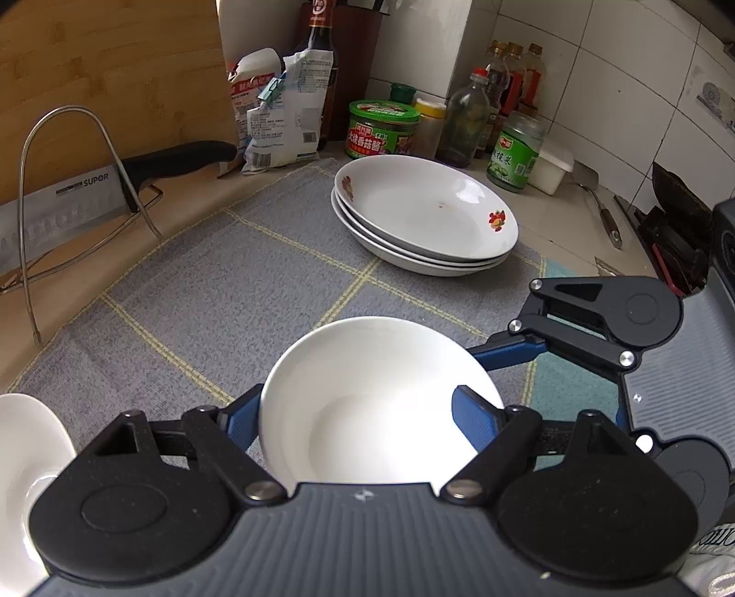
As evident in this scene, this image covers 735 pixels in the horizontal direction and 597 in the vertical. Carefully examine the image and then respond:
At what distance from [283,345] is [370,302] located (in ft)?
0.26

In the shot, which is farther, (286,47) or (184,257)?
(286,47)

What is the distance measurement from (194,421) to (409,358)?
0.11 meters

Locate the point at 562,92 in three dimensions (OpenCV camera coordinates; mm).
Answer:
(541, -591, 677)

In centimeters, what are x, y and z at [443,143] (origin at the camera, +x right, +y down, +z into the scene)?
(13.0, -27.1, 50.6)

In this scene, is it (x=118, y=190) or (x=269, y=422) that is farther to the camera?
(x=118, y=190)

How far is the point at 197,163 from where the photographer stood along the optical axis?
265 millimetres

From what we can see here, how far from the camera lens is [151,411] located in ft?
0.55

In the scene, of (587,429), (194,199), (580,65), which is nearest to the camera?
(587,429)

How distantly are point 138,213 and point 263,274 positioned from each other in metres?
0.12

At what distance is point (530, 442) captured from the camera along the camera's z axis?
7.7 centimetres

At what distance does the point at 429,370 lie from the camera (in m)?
0.17

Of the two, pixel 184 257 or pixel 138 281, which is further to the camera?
pixel 184 257

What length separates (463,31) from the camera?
38.6cm

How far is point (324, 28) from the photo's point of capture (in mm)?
335

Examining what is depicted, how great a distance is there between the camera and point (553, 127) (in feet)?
2.47

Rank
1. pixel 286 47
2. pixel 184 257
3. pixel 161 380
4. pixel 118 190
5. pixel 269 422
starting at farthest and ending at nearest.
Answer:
1. pixel 286 47
2. pixel 184 257
3. pixel 118 190
4. pixel 161 380
5. pixel 269 422

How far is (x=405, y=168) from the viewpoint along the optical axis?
1.189ft

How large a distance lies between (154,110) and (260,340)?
22.6 cm

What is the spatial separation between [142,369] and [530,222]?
0.49m

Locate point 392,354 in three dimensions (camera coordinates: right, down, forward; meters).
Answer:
(0.014, 0.024, 0.174)

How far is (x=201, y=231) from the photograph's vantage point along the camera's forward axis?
11.32 inches

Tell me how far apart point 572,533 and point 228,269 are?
274 millimetres
